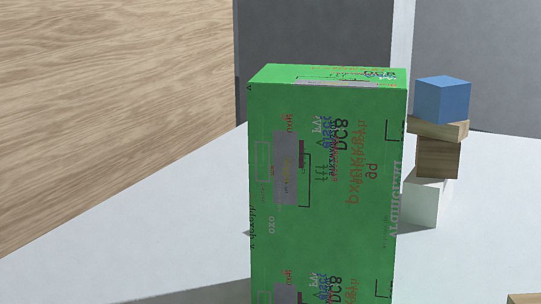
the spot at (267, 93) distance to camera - 37.5 cm.
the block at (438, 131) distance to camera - 56.4 cm.
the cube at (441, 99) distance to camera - 54.5 cm.
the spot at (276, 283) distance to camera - 42.2 cm.
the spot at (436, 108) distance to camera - 55.0 cm.
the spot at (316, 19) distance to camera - 159.8 cm.
